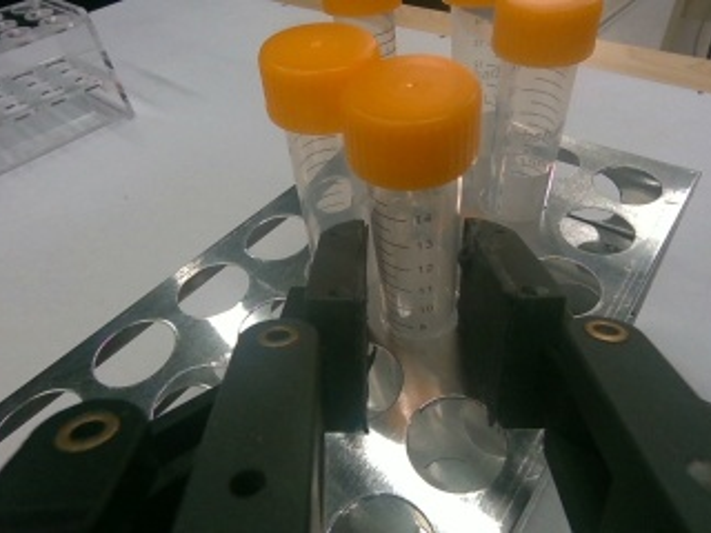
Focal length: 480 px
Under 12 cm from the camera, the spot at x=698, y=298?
No
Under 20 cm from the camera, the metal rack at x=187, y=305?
Yes
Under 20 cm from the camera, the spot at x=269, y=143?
No
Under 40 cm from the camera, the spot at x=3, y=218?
Yes
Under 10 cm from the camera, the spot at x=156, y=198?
No
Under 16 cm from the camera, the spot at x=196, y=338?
Yes
